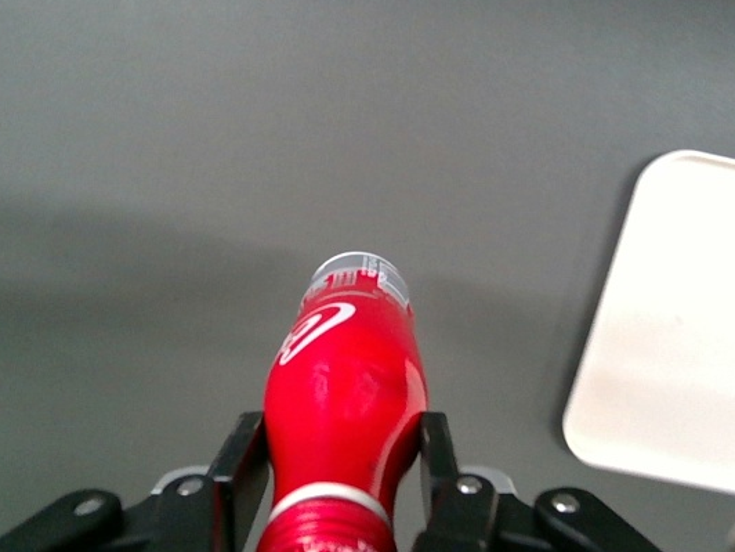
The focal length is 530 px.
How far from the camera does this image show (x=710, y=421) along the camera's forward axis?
0.46 m

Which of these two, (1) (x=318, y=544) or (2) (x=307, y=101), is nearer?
(1) (x=318, y=544)

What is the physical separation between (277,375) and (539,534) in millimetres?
82

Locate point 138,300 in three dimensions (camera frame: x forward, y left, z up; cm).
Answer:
(44.9, 19.3, -2.1)

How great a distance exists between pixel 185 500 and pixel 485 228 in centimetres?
35.4

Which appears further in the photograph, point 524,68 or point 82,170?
point 82,170

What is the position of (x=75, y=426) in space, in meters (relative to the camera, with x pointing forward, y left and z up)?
(0.481, 0.263, -0.135)

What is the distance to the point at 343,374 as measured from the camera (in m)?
0.14

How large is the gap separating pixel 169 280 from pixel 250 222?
8.6 centimetres

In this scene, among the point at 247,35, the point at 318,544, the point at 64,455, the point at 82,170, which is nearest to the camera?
the point at 318,544

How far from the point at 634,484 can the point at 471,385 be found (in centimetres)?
17.9

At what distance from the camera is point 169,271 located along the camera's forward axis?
1.448 ft

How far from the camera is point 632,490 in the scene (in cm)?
48.2

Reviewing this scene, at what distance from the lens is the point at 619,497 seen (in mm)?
484

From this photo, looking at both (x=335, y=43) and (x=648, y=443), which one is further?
(x=648, y=443)

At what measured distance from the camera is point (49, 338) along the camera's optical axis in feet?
1.51

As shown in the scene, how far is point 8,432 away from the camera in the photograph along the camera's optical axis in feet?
1.59

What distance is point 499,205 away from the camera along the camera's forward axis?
1.378ft

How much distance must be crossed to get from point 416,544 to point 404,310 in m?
0.13

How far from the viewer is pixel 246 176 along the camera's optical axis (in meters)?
0.42

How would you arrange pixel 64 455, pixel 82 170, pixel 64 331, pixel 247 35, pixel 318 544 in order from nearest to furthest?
pixel 318 544 → pixel 247 35 → pixel 82 170 → pixel 64 331 → pixel 64 455

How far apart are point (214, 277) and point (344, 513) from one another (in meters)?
0.36

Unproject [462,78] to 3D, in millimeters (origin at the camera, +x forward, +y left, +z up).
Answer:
(396, -71, 149)
